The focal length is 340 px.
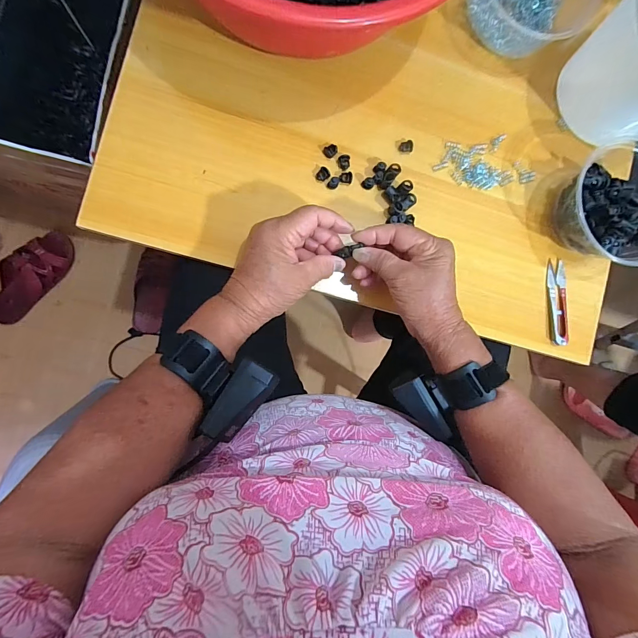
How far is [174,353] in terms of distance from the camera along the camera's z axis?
0.879 ft

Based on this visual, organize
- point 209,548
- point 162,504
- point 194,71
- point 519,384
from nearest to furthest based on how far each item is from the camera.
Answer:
point 209,548
point 162,504
point 194,71
point 519,384

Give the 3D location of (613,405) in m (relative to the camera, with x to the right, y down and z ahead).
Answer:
(0.619, 0.182, 0.718)

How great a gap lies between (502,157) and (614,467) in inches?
42.68

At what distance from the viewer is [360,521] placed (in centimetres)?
20.3

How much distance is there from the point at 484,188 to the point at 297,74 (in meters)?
0.246

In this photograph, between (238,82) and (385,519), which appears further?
(238,82)

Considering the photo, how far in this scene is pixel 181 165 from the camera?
1.156 feet

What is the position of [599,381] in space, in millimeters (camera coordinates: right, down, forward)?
(704, 157, 857)

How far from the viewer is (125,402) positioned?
9.68 inches

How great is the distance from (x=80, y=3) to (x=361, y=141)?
75.4 centimetres

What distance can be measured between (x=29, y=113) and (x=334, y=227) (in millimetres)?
797

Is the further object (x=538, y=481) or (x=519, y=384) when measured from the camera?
(x=519, y=384)

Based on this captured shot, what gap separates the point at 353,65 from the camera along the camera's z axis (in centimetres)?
37.7

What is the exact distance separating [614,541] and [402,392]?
0.181 m

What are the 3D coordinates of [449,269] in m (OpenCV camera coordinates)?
(0.120, -0.045, 0.314)

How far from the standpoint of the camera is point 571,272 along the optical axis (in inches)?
16.49

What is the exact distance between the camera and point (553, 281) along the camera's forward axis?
41.1 centimetres

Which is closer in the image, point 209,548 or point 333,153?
point 209,548

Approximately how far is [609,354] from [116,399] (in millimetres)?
1232

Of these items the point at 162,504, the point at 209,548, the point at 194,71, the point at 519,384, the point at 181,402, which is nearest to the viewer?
the point at 209,548

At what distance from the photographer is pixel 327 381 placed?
2.870ft

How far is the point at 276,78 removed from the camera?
36.7 centimetres
